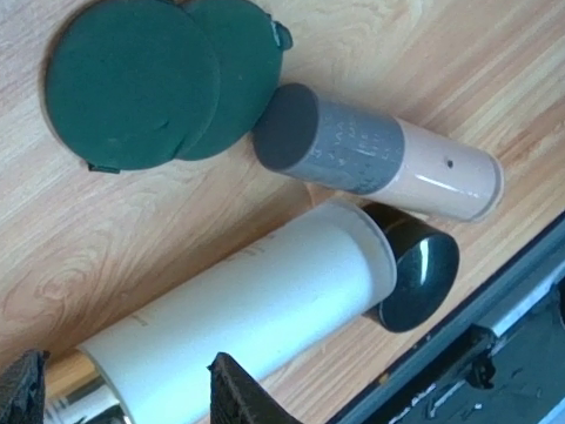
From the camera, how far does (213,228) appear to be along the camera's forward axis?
27.8cm

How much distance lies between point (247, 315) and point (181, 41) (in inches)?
3.60

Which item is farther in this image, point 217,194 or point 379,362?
point 379,362

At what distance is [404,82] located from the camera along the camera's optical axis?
1.035 ft

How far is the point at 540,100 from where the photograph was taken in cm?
38.2

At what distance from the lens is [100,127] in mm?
222

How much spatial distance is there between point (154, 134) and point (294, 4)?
6.9cm

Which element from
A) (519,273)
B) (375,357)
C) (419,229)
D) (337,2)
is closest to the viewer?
(337,2)

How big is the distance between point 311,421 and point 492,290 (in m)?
0.128

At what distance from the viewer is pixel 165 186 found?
25.5 centimetres

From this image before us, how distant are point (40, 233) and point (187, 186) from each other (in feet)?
0.182

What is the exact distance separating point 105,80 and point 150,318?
0.079 m

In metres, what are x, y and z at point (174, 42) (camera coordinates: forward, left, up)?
(0.226, 0.032, 0.049)

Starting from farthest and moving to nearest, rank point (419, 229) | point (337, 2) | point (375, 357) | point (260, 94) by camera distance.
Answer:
point (375, 357) > point (419, 229) > point (337, 2) > point (260, 94)

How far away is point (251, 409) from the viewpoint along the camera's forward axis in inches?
4.38

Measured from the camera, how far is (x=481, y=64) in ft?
1.120

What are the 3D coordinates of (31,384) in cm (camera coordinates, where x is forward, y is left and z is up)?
(11.9, 4.1, -2.8)

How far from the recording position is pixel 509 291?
1.461ft

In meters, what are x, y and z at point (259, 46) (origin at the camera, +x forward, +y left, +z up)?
(0.247, 0.009, 0.052)

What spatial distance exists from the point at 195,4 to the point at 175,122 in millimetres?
35

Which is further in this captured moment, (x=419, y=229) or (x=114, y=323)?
(x=419, y=229)

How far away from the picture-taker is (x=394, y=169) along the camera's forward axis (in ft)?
0.928

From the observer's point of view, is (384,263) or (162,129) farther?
(384,263)
